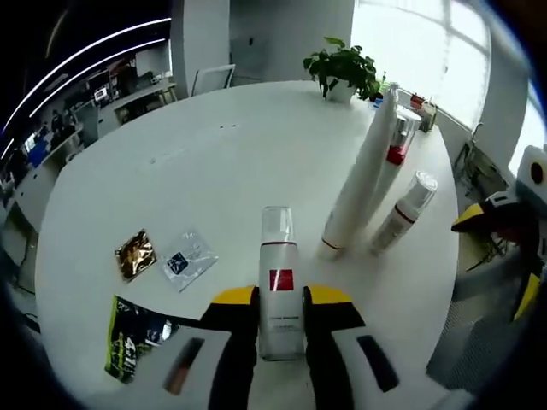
**Question:** Which sits further from the lens, pixel (225, 102) or pixel (408, 213)?
**Answer:** pixel (225, 102)

**Question:** How far back from the lens is pixel (208, 99)? I need it in cm. Digits only.
**Answer:** 69.3

**Question:** Camera distance of pixel (231, 248)? I need it in cm. Digits only.
**Answer:** 20.7

**Question:** Say the depth of pixel (208, 166). I need it in cm. Digits only.
**Answer:** 31.8

**Question:** Less than 4.4cm between the lens and pixel (252, 306)?
**Answer:** No.

**Question:** Tell me if pixel (233, 134) is nearer to the camera than 60cm.
**Answer:** Yes.

**Question:** Tell me how far it is between pixel (208, 166) and pixel (208, 99). I need it in cm. Digits only.
**Answer:** 59.0

